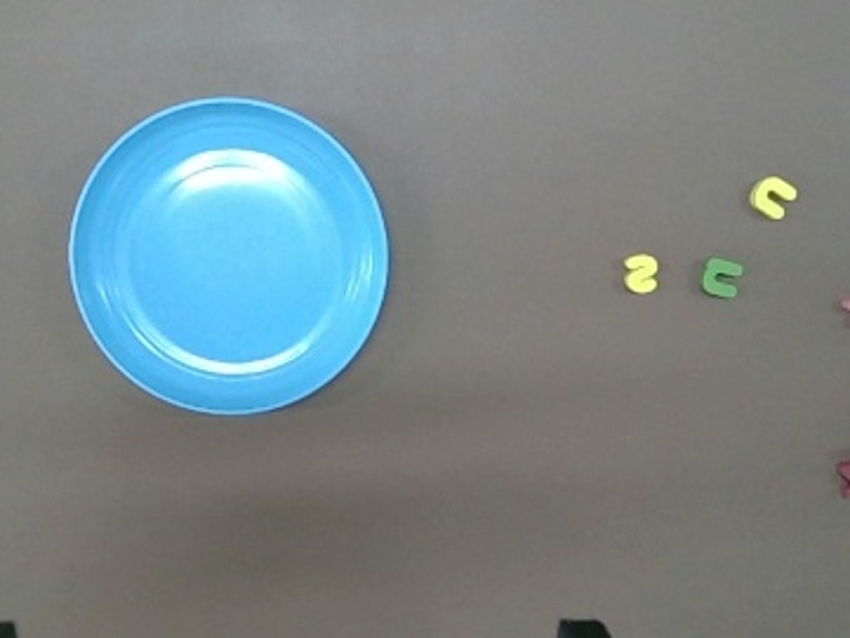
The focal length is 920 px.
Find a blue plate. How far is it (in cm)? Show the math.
Location: (229, 243)
Edge pixels: (158, 114), (300, 398)
Span in the image = sqrt((300 - 158)^2 + (398 - 114)^2) = 318 px
Physical span ≈ 19.8 cm
Distance = focal length * physical span / span in the image = 920 * 19.8 / 318 = 57.3 cm
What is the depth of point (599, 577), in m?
0.621
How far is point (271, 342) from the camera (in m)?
0.589
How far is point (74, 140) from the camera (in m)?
0.581
